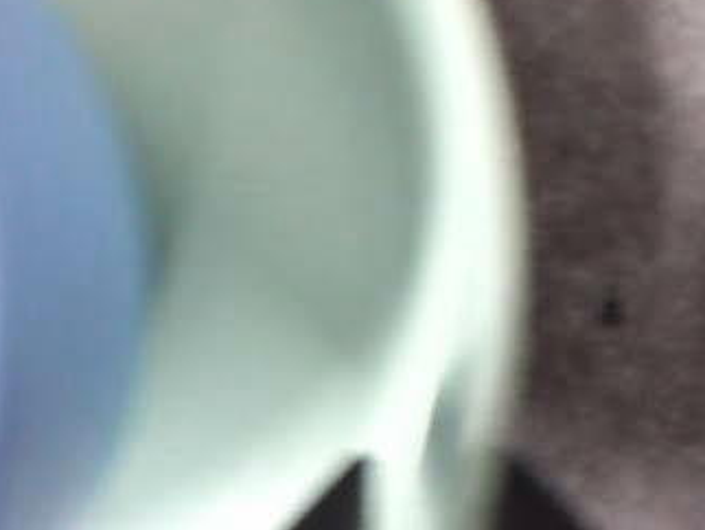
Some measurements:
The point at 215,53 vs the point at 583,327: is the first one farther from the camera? Yes
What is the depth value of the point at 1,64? 109 mm
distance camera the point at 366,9 141 mm
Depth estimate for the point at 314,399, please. 146 mm
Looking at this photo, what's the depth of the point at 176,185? 154 mm
